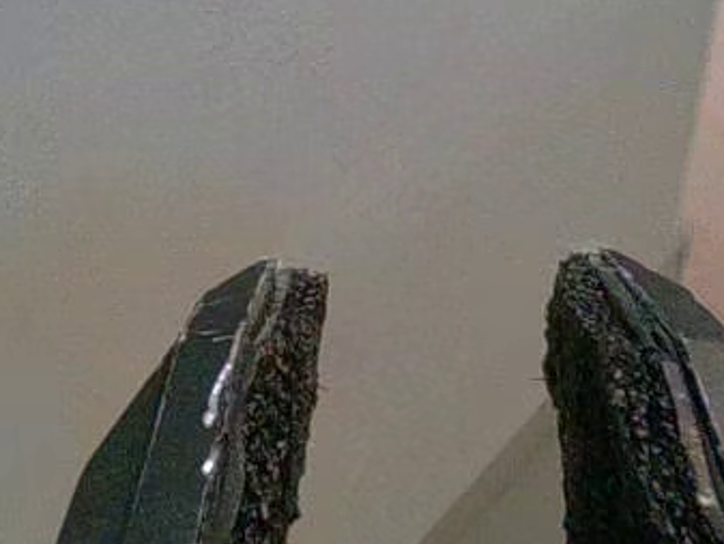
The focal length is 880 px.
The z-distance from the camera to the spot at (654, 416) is 8 cm.
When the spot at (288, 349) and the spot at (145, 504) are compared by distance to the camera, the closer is the spot at (145, 504).
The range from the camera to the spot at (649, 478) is 7 cm.
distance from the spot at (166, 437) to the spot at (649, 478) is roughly 4 cm
